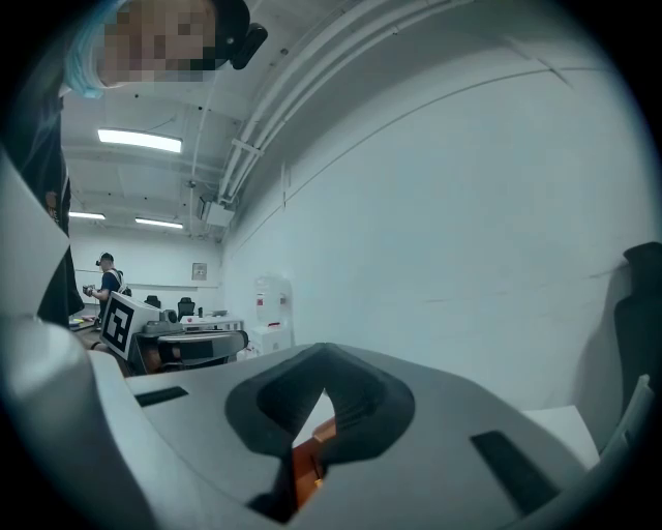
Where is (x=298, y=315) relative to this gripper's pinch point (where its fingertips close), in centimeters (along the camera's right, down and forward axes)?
(-25.3, 37.6, 117.5)

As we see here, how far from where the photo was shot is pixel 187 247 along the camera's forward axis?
382.4cm

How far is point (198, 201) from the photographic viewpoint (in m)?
2.558

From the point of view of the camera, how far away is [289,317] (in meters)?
1.355

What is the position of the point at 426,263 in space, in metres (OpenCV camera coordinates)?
(0.442, -0.007, 0.639)

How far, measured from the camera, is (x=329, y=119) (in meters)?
1.261

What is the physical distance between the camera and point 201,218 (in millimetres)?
2883

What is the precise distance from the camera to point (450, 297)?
552 millimetres

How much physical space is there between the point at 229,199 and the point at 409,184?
2794 millimetres

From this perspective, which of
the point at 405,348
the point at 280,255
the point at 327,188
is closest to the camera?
the point at 405,348

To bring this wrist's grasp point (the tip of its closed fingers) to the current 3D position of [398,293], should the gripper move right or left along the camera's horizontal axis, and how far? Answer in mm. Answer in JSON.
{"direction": "right", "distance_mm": 349}

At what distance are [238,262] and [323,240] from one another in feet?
8.126

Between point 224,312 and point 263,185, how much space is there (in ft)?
8.173

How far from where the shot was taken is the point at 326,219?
113.8 centimetres

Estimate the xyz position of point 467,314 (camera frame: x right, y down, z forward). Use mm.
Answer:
(559, 200, 495)

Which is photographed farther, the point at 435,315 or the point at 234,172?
the point at 234,172

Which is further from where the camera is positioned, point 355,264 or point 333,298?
point 333,298

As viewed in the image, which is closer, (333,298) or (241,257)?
(333,298)

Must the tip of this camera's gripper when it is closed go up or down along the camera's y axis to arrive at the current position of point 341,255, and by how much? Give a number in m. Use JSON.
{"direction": "up", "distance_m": 0.116}

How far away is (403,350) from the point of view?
661 millimetres

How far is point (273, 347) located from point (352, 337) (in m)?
0.715

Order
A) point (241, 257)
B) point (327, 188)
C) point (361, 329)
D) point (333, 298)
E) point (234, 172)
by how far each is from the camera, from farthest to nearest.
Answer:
point (241, 257) > point (234, 172) > point (327, 188) > point (333, 298) > point (361, 329)

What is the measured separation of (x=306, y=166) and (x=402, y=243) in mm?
1289

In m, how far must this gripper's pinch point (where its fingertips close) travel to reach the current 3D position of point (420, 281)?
0.693

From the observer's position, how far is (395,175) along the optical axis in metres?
0.769

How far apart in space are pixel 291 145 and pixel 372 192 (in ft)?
5.388

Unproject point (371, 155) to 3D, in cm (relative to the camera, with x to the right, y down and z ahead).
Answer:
(28.3, -72.1, 88.9)
